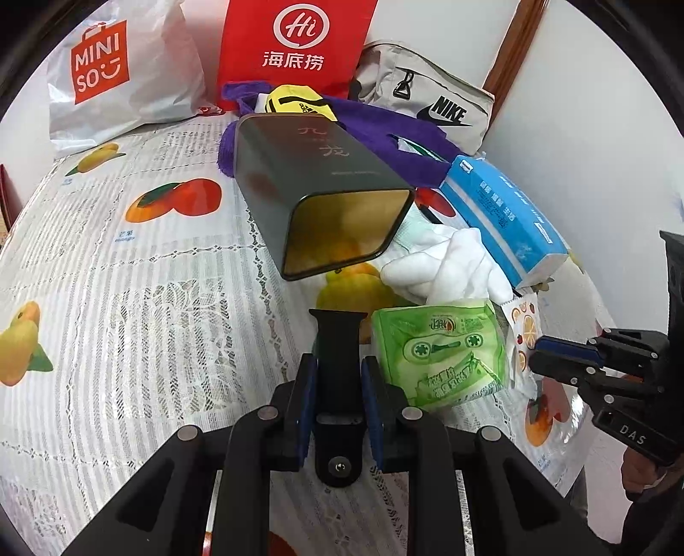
<question>So how far away from us is the spot at pixel column 215, row 254 in this picture?</question>
<answer>152 millimetres</answer>
<question>Distance from camera: which is greater, the spot at pixel column 478, row 155 or the spot at pixel column 114, row 344?</question>
<answer>the spot at pixel column 478, row 155</answer>
<question>how far away is the spot at pixel column 218, row 103 from the camera in this shot</question>
<answer>294 millimetres</answer>
<question>Distance, the spot at pixel column 218, row 103 to the spot at pixel column 114, row 344?</question>
<answer>385 millimetres</answer>
